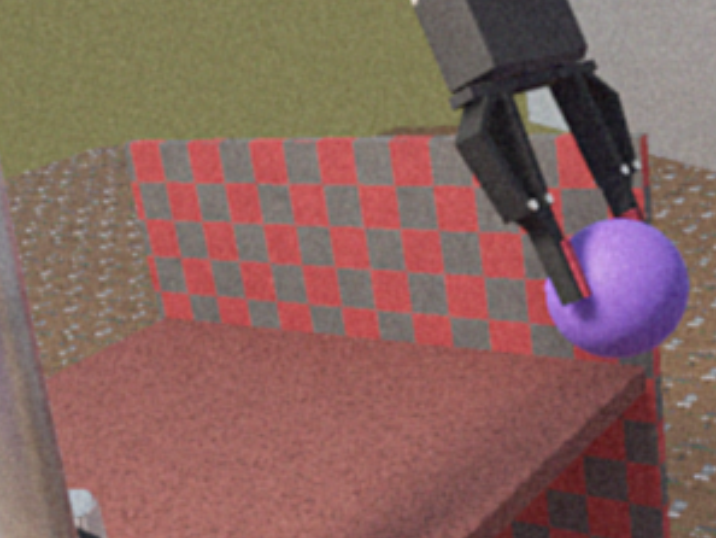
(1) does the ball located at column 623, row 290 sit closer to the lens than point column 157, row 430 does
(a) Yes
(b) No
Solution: (a) Yes
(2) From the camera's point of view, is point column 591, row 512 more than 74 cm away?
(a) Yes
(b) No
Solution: (a) Yes
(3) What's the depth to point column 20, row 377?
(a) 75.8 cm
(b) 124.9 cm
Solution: (a) 75.8 cm
